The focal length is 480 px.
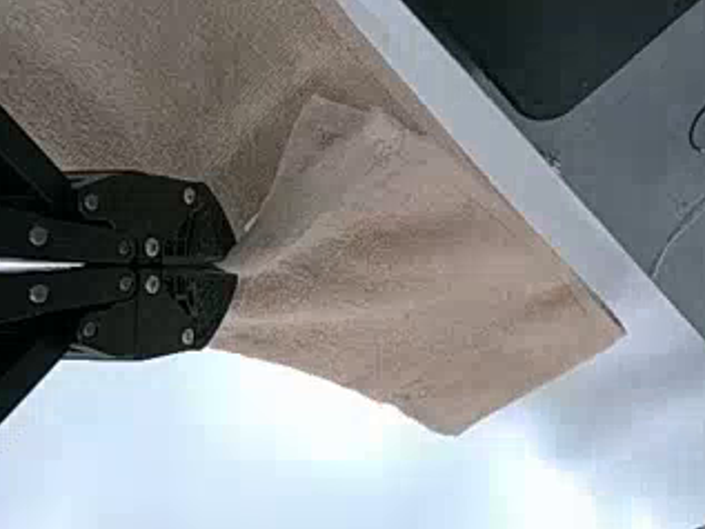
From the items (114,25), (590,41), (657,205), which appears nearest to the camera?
(114,25)

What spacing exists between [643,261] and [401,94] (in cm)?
137.5

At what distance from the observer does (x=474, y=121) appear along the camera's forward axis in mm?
268

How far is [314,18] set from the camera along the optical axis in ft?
0.738

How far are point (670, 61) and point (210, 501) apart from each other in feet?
4.022

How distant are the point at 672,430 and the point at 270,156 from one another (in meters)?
0.487

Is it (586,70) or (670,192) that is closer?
(586,70)

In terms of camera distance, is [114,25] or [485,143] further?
[485,143]

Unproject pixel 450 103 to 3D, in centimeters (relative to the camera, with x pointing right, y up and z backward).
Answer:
(5.4, 8.9, -26.2)

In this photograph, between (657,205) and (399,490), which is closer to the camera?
(399,490)

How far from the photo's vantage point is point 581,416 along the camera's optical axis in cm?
44.5

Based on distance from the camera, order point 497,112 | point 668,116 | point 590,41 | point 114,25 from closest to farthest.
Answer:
point 114,25 → point 497,112 → point 590,41 → point 668,116

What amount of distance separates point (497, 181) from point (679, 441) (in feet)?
1.328

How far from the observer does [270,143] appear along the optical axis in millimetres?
261

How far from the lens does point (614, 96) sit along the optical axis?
1.065 meters

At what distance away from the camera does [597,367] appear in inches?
15.86

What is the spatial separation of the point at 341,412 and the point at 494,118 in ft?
0.892

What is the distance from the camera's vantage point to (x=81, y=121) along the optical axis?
24.8cm

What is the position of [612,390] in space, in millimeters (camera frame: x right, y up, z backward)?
(240, -116, -423)

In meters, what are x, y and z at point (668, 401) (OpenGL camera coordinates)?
(0.307, -0.133, -0.439)

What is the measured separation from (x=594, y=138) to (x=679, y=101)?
212 millimetres

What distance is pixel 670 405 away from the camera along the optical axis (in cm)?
44.4

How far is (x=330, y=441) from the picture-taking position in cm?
43.9
